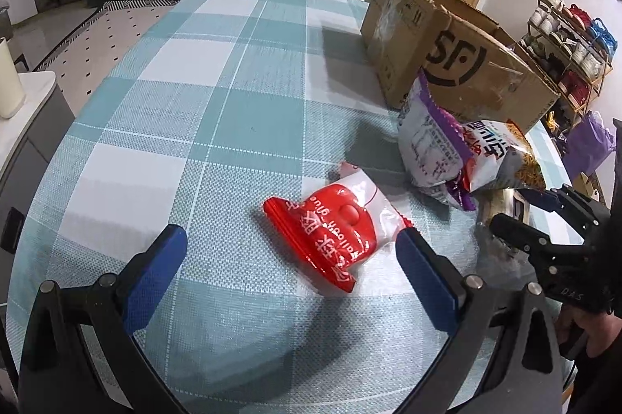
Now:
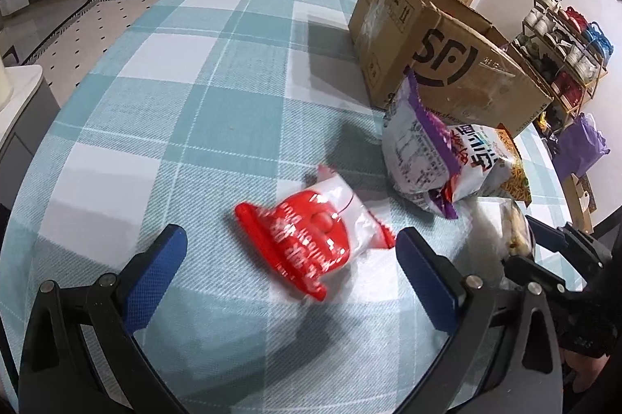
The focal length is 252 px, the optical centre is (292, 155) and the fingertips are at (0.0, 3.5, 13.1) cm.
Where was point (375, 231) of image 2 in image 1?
[398, 223]
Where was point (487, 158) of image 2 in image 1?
[499, 147]
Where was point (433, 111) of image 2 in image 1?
[445, 109]
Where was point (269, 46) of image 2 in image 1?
[286, 51]
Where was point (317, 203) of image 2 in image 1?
[344, 196]
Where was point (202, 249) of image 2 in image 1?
[230, 246]
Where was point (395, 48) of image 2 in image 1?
[409, 50]
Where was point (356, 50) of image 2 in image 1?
[370, 54]
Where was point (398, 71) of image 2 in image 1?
[412, 72]
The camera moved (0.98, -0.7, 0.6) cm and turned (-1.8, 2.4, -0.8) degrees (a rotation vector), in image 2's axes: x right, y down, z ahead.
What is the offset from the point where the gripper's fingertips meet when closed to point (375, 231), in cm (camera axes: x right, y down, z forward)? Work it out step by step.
In image 1: (398, 223)
Lens distortion: small
With the camera's turn undone = (398, 223) rotated by (1.8, -2.4, 0.8) degrees = (384, 215)
Disparity in y = 215 - 231 = -16 px
Pixels from centre = 215 - 155 = 60 px
Depth = (focal length * move down - pixels from centre * move ahead) / disparity = (252 * (-0.7) - 60 * 0.6) / (-16) = (-176.4 - 36) / (-16) = -212.4 / (-16) = 13.3 cm
Right of the camera ≈ 4.7 cm
Down from the camera ≈ 4.3 cm
Offset = (right, down, depth) - fingertips = (4.7, 4.3, 13.3) - (0.0, 3.5, 13.1) = (4.7, 0.8, 0.2) cm
Between the fingers? maybe
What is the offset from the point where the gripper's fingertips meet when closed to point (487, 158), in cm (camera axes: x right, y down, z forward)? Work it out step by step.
In image 1: (499, 147)
Lens distortion: too large to triangulate
Depth by eye ≈ 15.7 cm
Right of the camera ≈ 15.8 cm
Down from the camera ≈ 0.3 cm
Offset = (right, down, depth) - fingertips = (15.8, 0.3, 15.7) - (0.0, 3.5, 13.1) = (15.8, -3.2, 2.6) cm
Between the fingers? no
